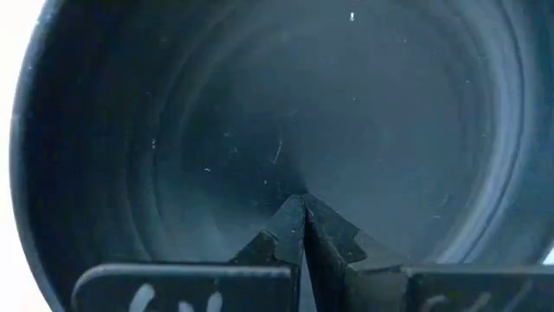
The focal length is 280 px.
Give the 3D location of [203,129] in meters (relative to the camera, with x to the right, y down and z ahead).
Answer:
(-0.028, -0.011, 0.105)

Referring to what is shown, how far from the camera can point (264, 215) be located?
0.12 metres

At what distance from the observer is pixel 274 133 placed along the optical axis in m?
0.11

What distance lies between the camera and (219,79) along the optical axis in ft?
0.33

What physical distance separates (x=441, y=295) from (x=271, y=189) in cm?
8.2

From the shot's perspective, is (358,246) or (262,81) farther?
(262,81)

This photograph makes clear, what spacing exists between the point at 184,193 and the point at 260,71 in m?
0.06

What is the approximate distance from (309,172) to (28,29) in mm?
98

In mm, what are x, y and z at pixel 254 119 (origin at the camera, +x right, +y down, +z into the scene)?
(-9, -15, 106)

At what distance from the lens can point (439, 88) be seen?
116 mm

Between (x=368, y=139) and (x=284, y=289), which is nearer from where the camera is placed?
(x=284, y=289)

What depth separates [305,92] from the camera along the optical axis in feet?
0.35

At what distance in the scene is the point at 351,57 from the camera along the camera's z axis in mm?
106

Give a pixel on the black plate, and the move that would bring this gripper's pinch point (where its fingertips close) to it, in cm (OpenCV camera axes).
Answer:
(173, 130), offset (-4.9, -2.9, -0.6)

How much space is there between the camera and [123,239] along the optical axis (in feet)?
0.34

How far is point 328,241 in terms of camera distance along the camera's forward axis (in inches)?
2.69

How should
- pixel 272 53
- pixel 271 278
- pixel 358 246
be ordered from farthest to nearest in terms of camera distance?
pixel 272 53 > pixel 358 246 > pixel 271 278
